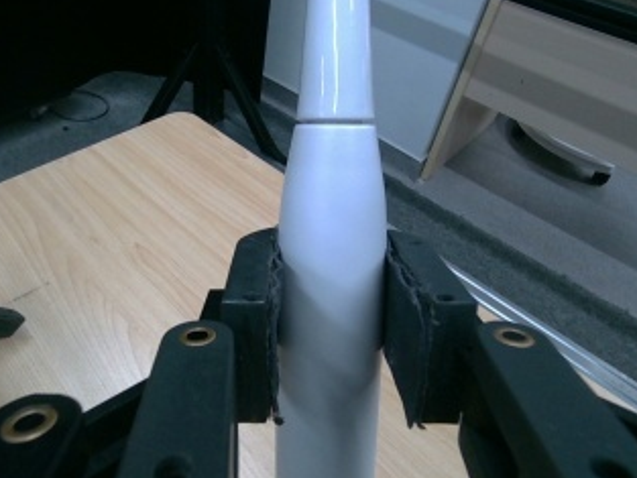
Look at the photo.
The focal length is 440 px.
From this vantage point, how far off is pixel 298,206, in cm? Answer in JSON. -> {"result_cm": 8.6}
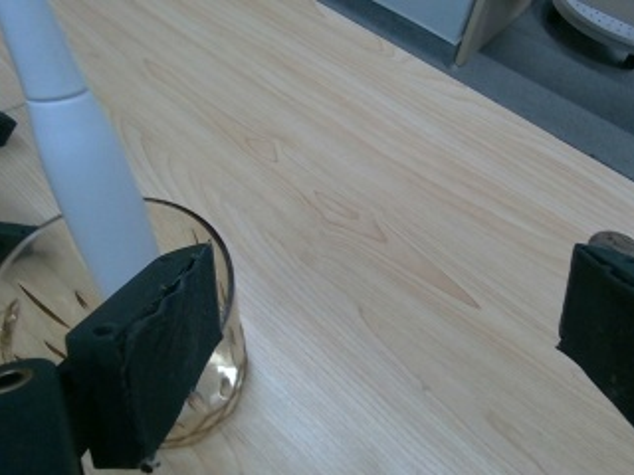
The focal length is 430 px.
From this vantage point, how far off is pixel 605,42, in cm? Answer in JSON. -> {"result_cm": 137.8}
